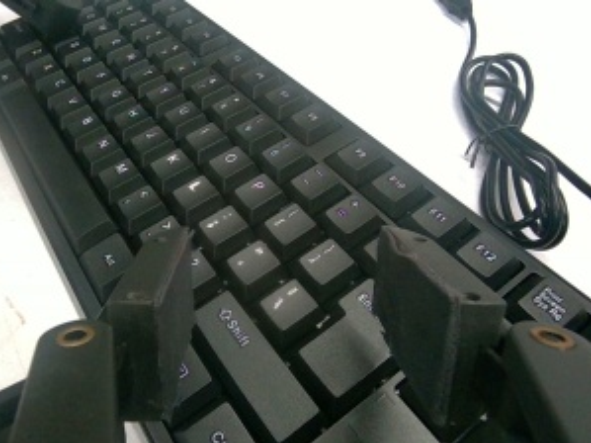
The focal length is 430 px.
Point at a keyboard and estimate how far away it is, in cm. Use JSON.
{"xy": [165, 135], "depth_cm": 18.1}
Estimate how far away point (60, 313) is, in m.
0.16
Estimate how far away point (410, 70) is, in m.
0.23
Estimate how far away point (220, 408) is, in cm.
11.6
